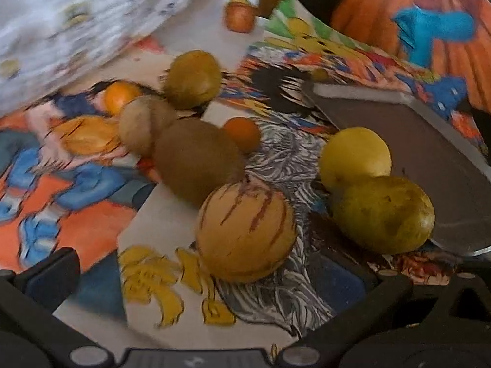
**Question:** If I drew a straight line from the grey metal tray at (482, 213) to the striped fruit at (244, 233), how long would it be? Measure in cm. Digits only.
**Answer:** 27.1

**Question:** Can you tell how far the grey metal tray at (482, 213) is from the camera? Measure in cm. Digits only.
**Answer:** 26.1

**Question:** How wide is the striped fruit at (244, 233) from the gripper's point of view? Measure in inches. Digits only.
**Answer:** 2.0

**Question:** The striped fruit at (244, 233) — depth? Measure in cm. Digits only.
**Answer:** 16.4

